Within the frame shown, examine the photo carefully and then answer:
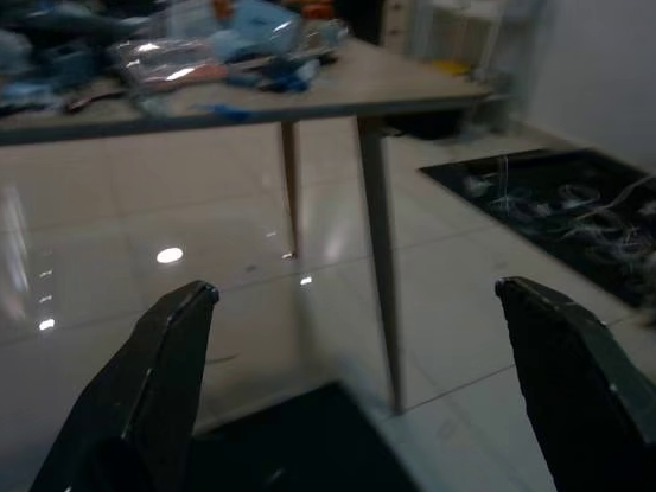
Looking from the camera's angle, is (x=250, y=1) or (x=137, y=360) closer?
(x=137, y=360)

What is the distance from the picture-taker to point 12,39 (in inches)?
21.98

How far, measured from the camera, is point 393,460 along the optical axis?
0.962 meters

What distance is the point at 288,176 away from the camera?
1.328 meters

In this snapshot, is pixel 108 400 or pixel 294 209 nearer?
pixel 108 400

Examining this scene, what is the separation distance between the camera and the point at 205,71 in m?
0.675

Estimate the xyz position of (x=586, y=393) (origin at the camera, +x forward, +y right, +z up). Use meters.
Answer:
(0.077, 0.041, -0.023)

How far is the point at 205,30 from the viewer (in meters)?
0.772

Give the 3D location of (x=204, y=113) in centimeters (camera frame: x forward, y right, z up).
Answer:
(55.7, -14.2, 15.4)

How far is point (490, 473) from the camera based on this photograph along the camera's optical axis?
0.949m

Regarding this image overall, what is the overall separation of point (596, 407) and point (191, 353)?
0.228 feet

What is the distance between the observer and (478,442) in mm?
1009

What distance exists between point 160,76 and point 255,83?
0.411ft

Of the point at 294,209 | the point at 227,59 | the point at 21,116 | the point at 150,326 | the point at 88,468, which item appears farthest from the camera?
the point at 294,209

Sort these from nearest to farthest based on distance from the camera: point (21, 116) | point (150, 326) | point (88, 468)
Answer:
1. point (88, 468)
2. point (150, 326)
3. point (21, 116)

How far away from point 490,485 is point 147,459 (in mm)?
1013

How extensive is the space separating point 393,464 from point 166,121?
2.508 ft

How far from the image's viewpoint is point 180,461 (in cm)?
8.3

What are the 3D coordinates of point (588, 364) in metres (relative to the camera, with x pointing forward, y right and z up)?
(0.078, 0.041, -0.019)

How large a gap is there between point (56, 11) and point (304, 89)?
0.327m

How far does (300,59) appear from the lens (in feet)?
2.321

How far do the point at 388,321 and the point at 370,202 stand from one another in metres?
0.249

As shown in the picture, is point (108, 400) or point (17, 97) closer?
point (108, 400)
